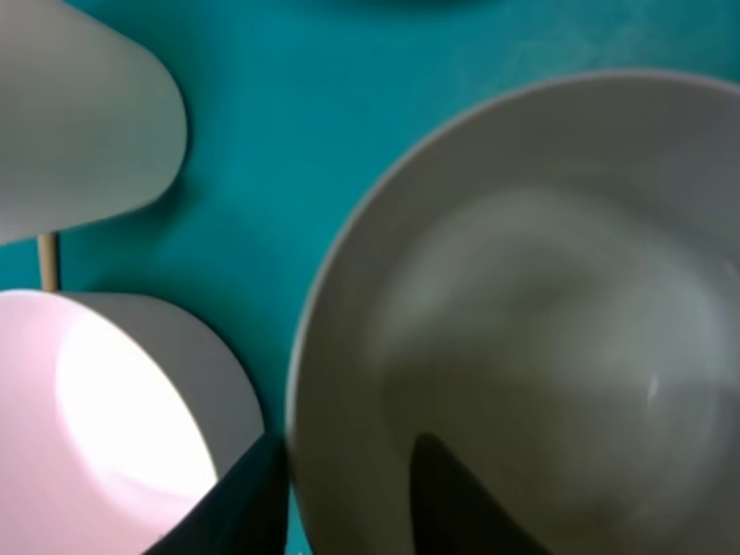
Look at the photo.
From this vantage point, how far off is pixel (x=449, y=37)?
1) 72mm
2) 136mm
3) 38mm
2
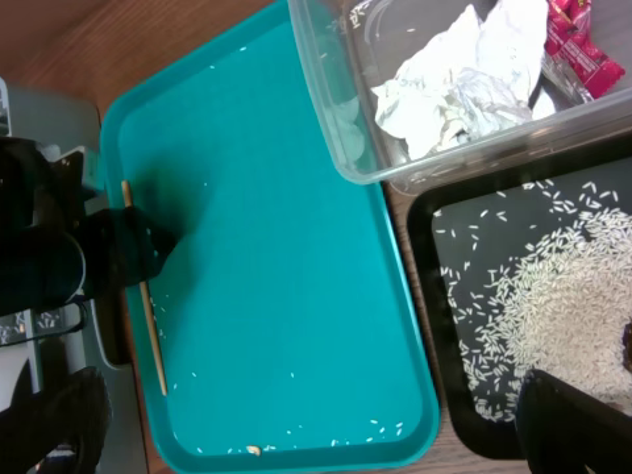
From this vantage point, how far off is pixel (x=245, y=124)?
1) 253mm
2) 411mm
2
